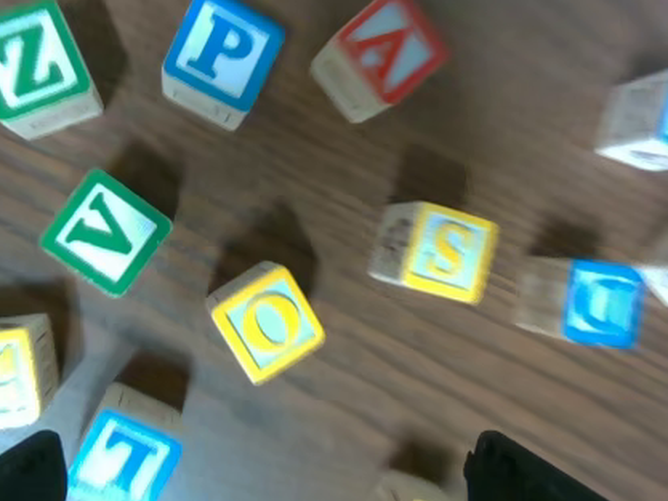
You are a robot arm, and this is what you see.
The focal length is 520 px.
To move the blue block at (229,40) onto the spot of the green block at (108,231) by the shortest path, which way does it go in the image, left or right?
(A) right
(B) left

B

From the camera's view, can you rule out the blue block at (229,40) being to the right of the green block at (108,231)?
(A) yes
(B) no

B

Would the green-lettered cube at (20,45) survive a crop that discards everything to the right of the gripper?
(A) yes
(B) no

A

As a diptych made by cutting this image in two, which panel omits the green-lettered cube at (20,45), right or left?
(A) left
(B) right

B

